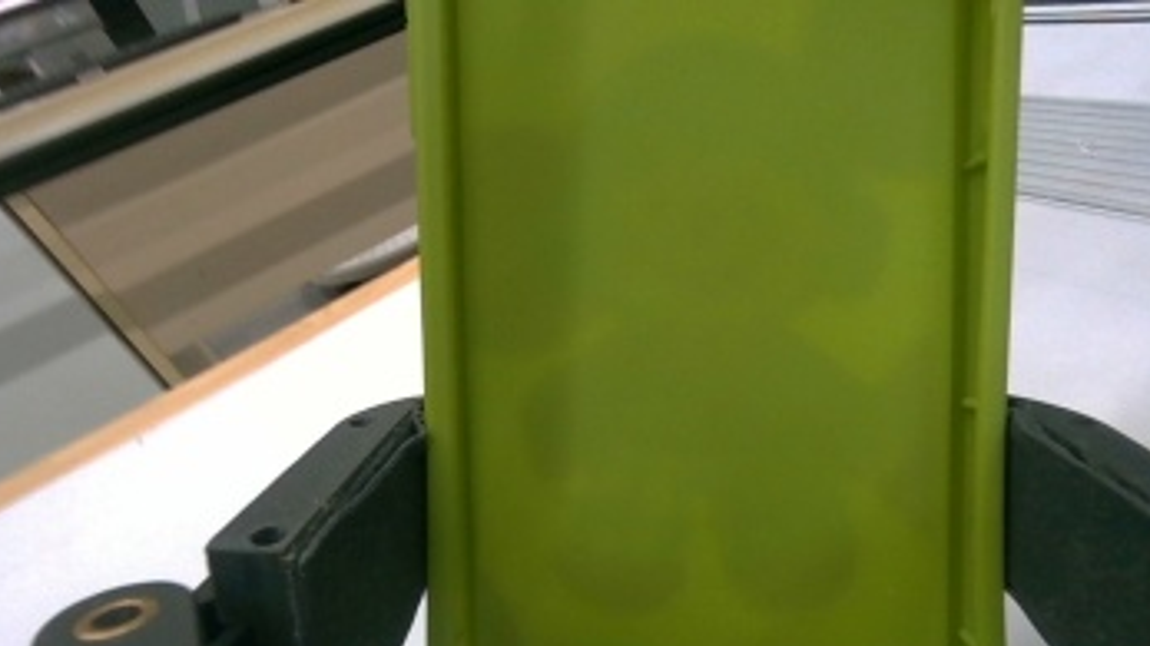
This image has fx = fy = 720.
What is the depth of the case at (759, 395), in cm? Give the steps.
True span ≈ 6.9 cm
Edges: (429, 395), (1002, 395)
Span in the image = 1002 − 429 = 573 px
Depth = focal length × true span / span in the image = 720 × 6.9 / 573 = 8.7 cm
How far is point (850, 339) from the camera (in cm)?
9.2
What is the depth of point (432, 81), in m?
0.09
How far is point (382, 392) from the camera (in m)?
0.34
